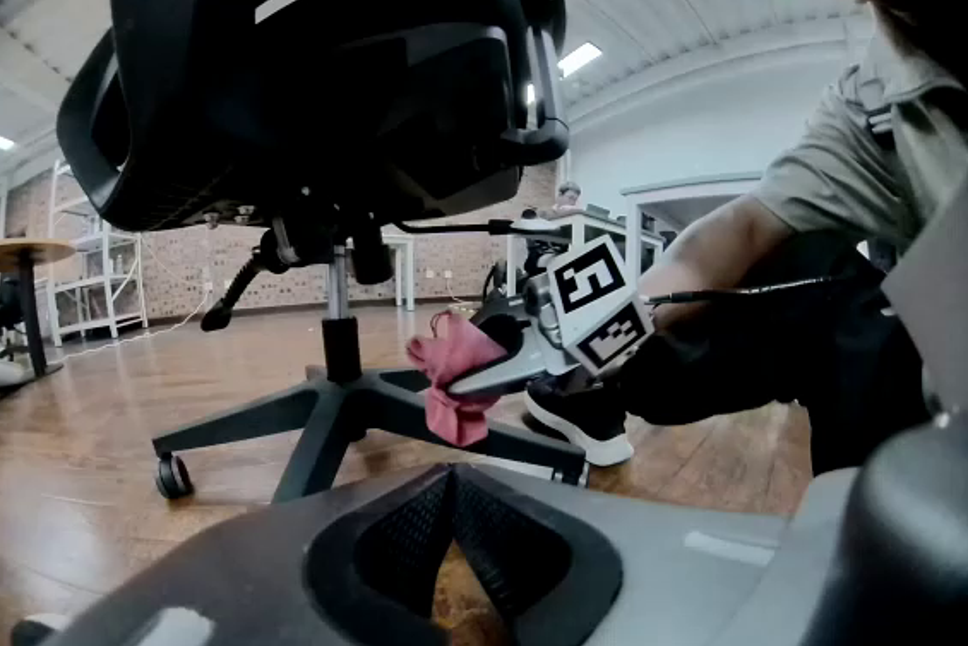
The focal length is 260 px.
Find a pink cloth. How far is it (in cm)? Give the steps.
Position in the image: (458, 418)
Opposite edges: (433, 433), (467, 321)
Size in the image = √((467 - 433)² + (433 - 321)²) = 117 px
Physical size ≈ 11.5 cm
Distance = focal length · physical size / size in the image = 260 · 11.5 / 117 = 25.6 cm
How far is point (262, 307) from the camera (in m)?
2.481
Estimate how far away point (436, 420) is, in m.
0.249
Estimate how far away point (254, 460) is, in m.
0.383
